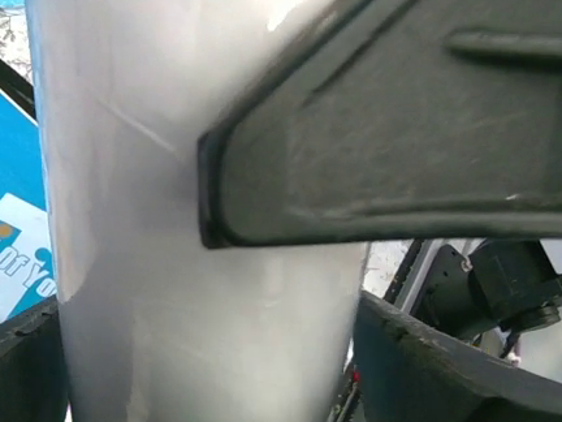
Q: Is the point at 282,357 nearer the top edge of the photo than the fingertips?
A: no
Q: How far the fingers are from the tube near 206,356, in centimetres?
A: 6.1 cm
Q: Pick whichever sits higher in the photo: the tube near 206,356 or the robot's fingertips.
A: the robot's fingertips
